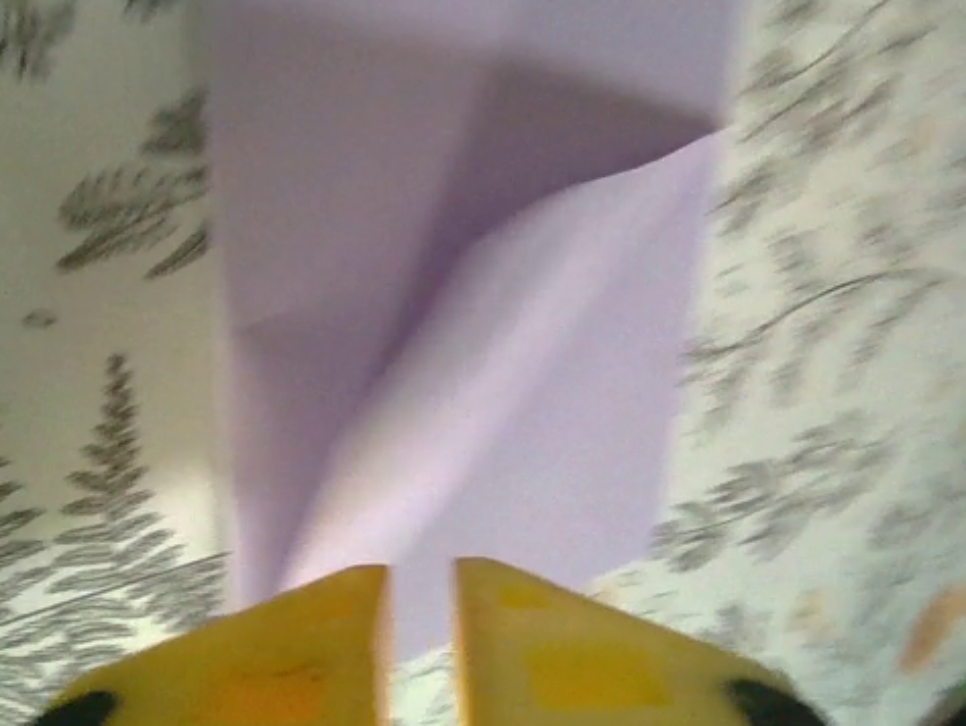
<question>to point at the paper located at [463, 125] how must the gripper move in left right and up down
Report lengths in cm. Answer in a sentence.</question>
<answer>Adjust 0.6 cm right and 4.6 cm up.</answer>
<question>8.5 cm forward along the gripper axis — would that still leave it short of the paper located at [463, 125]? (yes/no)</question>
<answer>No</answer>
